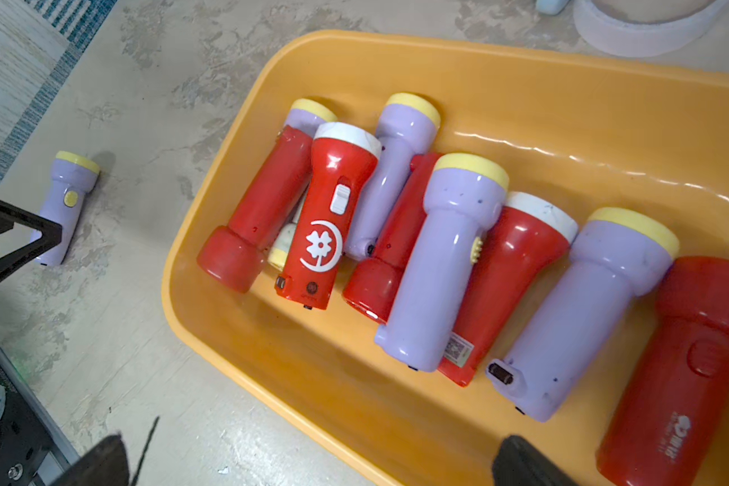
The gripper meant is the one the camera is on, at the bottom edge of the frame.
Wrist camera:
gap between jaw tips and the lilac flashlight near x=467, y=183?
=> approximately 18 centimetres
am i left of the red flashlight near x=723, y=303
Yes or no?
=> yes
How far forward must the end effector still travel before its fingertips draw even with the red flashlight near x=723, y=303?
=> approximately 10 centimetres
